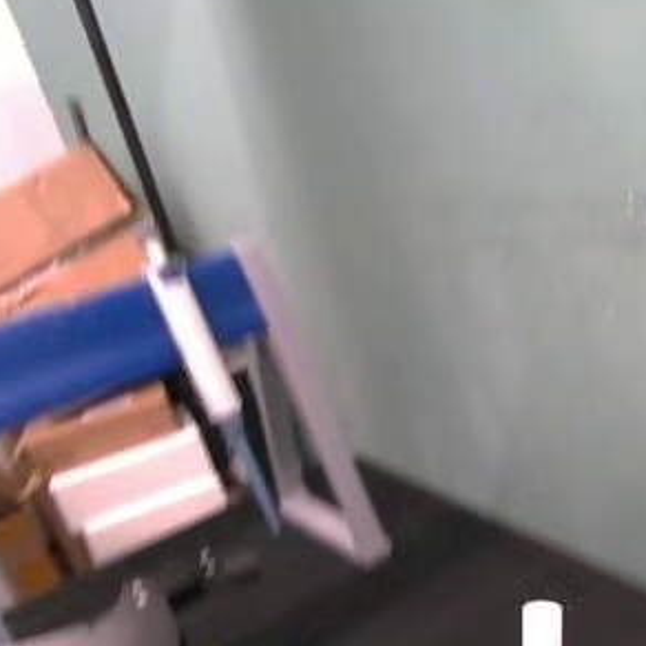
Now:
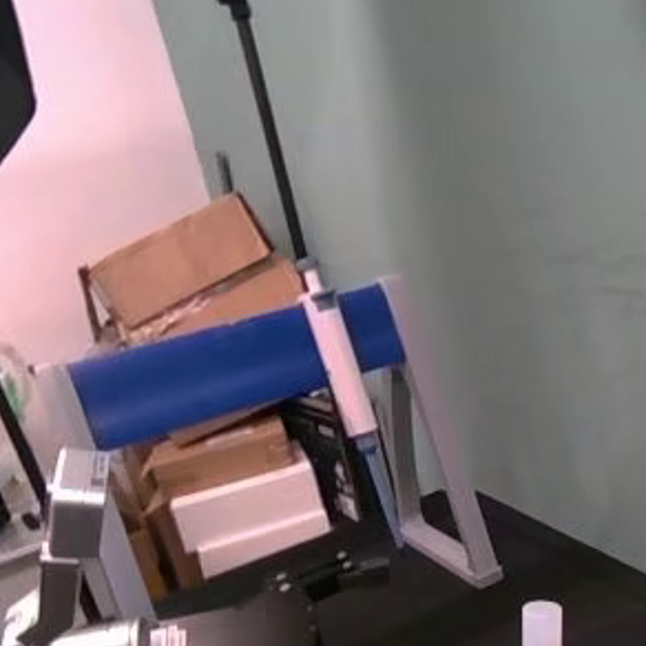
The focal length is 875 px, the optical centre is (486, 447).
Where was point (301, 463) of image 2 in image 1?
[188, 430]
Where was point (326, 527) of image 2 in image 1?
[219, 498]
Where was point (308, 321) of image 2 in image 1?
[154, 297]
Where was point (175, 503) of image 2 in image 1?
[53, 483]
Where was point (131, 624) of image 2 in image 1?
out of view
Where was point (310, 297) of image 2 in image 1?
[154, 271]
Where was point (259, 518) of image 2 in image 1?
[146, 492]
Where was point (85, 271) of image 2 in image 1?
out of view
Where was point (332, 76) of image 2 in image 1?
[182, 13]
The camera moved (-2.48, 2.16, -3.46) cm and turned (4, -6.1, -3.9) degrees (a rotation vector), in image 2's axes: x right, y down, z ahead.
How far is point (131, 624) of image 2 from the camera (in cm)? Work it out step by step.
Match in image 1: out of view, so can't triangulate
Depth by eye ~ 49.5 cm
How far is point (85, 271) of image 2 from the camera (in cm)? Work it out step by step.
Match in image 1: out of view, so can't triangulate
Depth by eye ~ 176.3 cm
